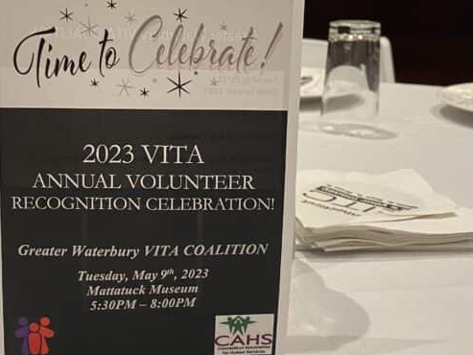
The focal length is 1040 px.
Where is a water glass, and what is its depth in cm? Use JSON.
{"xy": [351, 76], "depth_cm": 100.8}
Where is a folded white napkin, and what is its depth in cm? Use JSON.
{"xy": [380, 214], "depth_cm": 71.0}
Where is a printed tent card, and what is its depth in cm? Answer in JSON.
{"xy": [139, 138], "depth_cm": 52.1}
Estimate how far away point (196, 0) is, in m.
0.51
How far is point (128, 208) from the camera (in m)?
0.53
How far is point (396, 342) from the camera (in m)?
0.57
